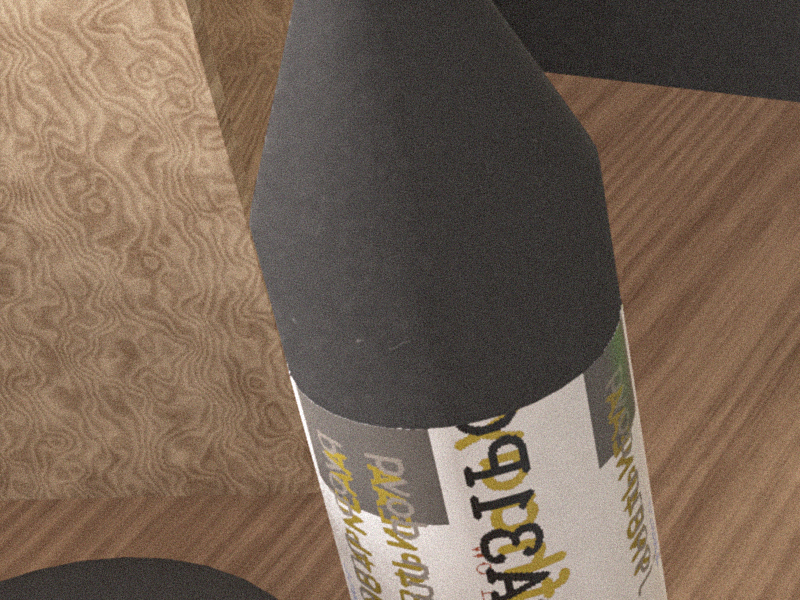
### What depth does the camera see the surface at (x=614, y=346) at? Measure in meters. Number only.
0.417

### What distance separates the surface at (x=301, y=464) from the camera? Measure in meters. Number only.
0.628

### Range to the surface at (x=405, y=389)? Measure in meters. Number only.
0.397

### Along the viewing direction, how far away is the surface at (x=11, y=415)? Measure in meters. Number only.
0.639

